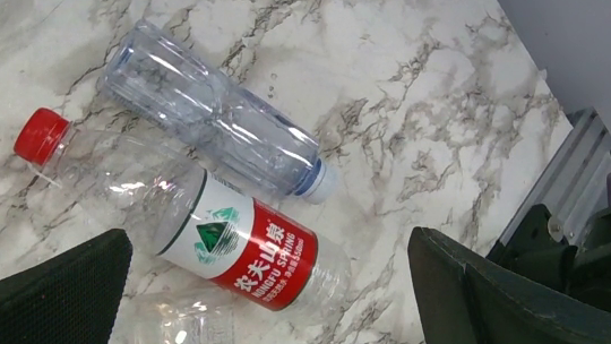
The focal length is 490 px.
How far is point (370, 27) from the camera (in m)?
0.50
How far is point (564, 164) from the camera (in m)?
0.63
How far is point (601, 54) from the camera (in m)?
0.64
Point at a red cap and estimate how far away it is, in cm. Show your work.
Pixel: (39, 137)
Opposite edges: (27, 160), (54, 112)
Size in the image = √((54 - 27)² + (160 - 112)²) = 55 px
Real size ≈ 3.1 cm
Distance from the camera = focal length · real size / size in the image = 490 · 3.1 / 55 = 27.6 cm
